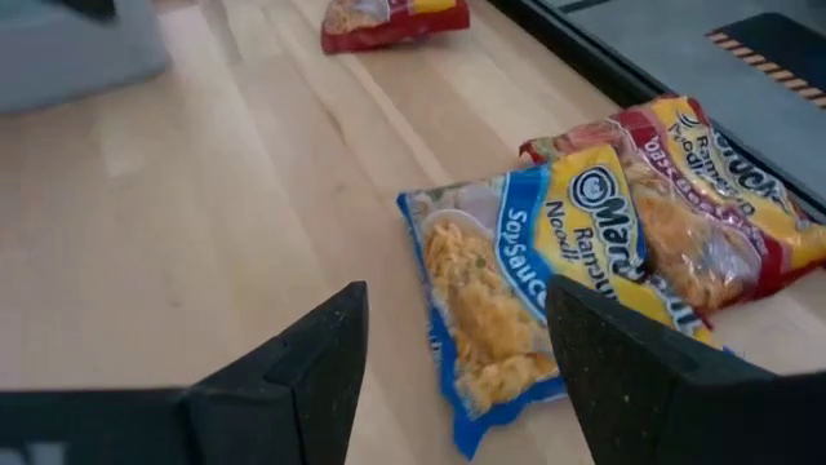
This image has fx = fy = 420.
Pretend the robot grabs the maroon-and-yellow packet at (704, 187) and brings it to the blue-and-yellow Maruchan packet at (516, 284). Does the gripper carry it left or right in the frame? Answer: left
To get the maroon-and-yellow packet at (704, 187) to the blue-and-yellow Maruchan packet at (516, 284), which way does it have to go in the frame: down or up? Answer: down
